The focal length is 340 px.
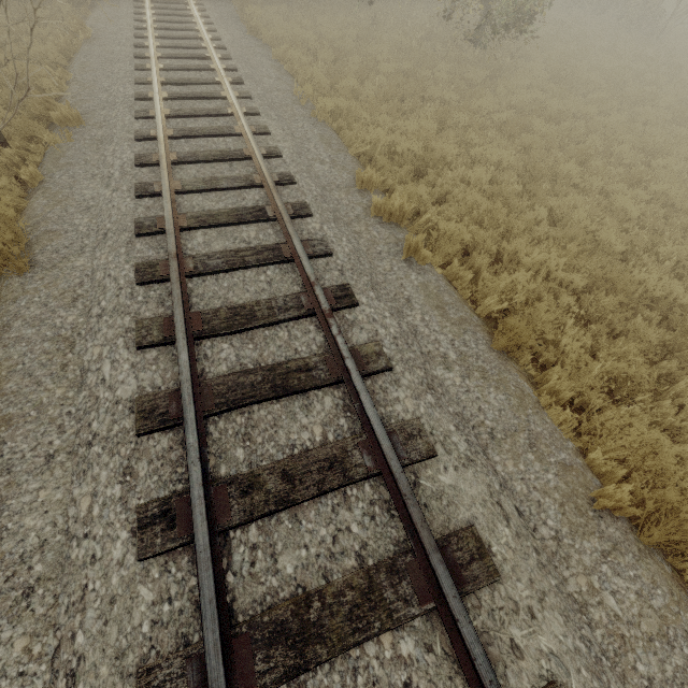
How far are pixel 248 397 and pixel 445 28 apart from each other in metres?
21.2

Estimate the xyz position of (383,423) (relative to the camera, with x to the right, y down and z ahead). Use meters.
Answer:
(0.38, 0.77, 3.35)

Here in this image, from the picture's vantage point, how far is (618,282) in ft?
17.2

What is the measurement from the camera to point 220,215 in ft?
16.7

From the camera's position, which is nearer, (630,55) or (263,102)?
(263,102)

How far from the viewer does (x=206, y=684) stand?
2.10m

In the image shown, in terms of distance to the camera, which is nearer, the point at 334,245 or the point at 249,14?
the point at 334,245

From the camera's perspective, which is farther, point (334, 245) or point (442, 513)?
point (334, 245)

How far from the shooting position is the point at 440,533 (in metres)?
2.79

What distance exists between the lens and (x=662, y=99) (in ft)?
38.6

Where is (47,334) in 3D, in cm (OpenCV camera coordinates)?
(-326, -10, 378)

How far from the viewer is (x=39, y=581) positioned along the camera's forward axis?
2494mm

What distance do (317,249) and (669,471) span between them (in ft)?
15.1

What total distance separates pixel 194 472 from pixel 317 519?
3.44 feet

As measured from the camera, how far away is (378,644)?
7.68 feet

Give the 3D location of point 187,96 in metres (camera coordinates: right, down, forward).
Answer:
(-3.51, -5.56, 7.72)

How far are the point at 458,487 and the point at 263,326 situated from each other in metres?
2.57

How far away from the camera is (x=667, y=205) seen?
7781 mm

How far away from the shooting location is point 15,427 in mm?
3148

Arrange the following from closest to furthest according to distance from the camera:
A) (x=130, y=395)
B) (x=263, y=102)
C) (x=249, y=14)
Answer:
1. (x=130, y=395)
2. (x=263, y=102)
3. (x=249, y=14)

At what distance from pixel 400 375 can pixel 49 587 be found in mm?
3307

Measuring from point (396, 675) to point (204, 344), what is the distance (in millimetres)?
3200

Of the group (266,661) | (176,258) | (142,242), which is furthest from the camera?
(142,242)
